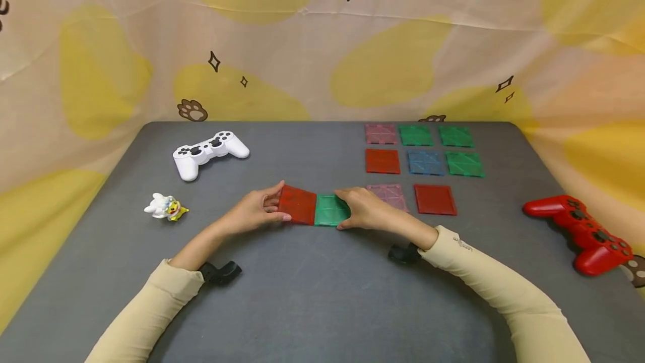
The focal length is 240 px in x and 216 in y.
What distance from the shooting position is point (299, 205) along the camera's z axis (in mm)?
469

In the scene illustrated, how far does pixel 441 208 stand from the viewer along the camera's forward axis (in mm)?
484

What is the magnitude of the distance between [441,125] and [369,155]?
0.24 metres

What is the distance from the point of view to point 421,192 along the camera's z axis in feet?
1.68

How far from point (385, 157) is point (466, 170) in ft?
0.61

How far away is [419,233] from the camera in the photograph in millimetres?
348

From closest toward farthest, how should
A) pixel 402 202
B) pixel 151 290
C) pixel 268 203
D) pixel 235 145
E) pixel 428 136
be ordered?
pixel 151 290 → pixel 268 203 → pixel 402 202 → pixel 235 145 → pixel 428 136

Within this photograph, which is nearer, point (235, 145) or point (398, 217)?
point (398, 217)

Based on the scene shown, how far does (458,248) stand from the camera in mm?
331

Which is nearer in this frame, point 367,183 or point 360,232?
point 360,232

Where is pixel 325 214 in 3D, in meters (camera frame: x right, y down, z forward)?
(-0.002, 0.073, 0.475)

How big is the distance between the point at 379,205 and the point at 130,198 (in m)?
0.50

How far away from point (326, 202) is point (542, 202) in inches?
16.76

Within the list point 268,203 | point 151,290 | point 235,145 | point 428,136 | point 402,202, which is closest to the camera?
point 151,290

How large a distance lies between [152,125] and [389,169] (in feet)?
2.04

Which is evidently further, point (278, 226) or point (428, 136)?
point (428, 136)

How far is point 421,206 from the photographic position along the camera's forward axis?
1.605 feet

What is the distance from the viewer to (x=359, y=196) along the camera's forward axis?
1.316 ft

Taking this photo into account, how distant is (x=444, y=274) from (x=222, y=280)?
0.36 metres

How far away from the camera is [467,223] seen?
47.0cm

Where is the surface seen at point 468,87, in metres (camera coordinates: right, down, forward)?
(0.334, -0.244, 0.559)

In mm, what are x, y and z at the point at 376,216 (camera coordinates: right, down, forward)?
(78, 62, 372)

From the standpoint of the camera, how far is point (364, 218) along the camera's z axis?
0.39 meters
